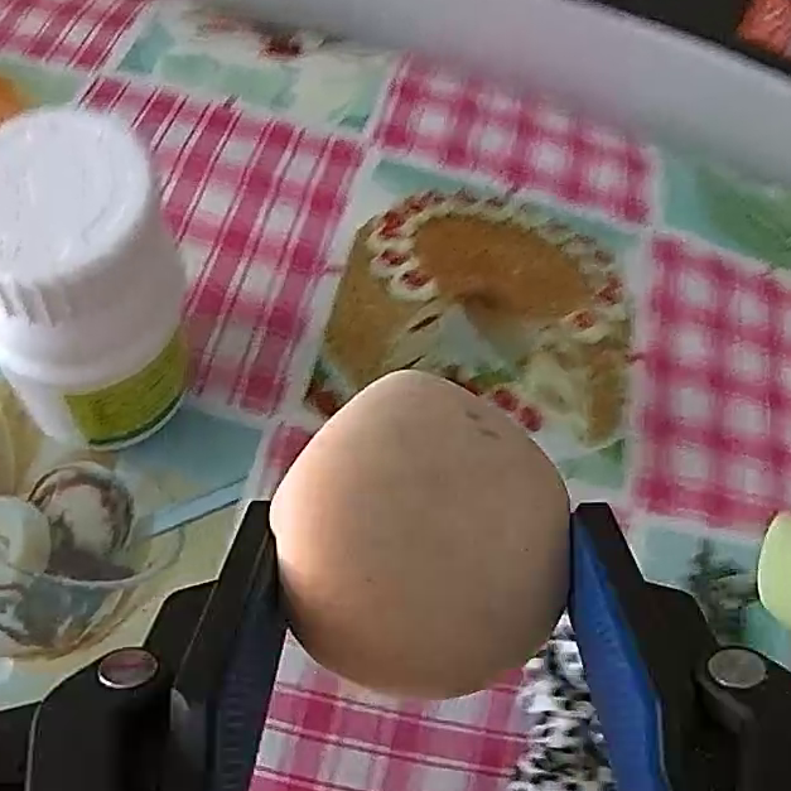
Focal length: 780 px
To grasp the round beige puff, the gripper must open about 4.5cm.
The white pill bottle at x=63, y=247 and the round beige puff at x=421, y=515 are 9.8cm apart.
